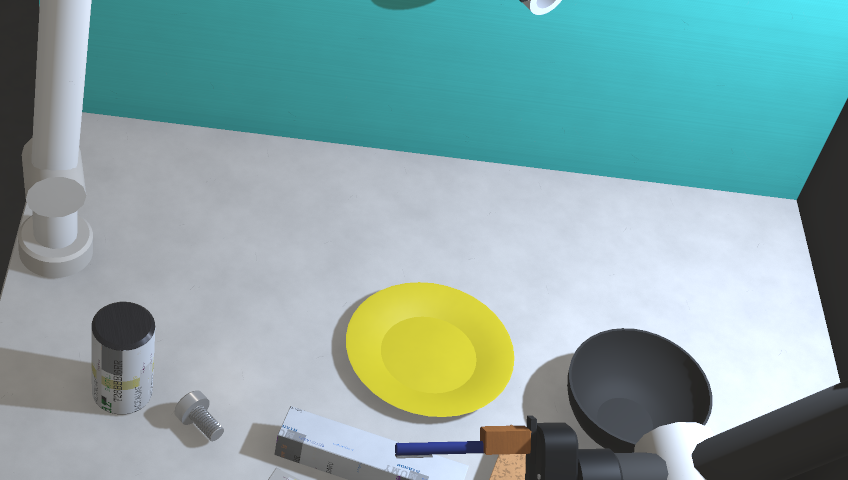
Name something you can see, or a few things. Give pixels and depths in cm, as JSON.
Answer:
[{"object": "bowl", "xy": [634, 387], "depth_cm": 172.3}, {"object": "bolt", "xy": [198, 414], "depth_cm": 157.4}]

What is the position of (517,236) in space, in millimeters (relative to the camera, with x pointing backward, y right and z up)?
(-1876, 121, 5)

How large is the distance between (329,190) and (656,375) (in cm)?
48.5

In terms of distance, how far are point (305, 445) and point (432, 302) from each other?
0.936 ft

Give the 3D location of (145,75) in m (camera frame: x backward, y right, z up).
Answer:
(-1.854, -0.357, 0.211)

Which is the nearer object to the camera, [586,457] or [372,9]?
[586,457]

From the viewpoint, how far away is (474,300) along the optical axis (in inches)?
69.50

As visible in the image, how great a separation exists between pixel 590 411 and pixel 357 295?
1.032ft

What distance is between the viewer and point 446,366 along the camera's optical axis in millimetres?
1705

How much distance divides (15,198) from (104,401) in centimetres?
158.4

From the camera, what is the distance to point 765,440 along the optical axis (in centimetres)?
128.4

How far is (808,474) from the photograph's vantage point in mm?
1323

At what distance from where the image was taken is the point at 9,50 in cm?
335.6

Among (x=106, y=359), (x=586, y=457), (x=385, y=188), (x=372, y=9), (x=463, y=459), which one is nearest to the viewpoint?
(x=586, y=457)

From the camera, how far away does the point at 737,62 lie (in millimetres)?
1834

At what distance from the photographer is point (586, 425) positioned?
161.2cm

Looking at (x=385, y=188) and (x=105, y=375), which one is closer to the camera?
(x=105, y=375)

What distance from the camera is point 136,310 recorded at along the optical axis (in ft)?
5.041
